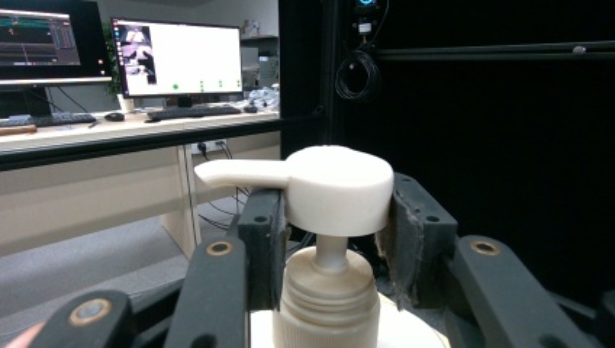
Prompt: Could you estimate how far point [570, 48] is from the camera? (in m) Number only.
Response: 0.706

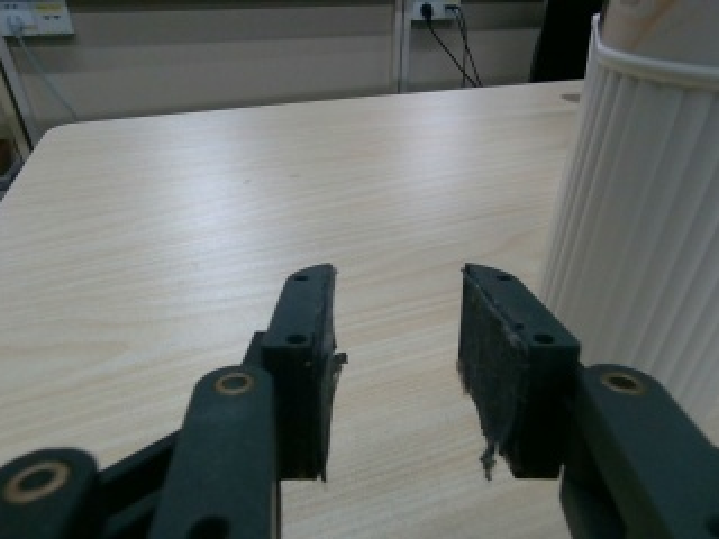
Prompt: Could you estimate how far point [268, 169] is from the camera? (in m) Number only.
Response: 0.359

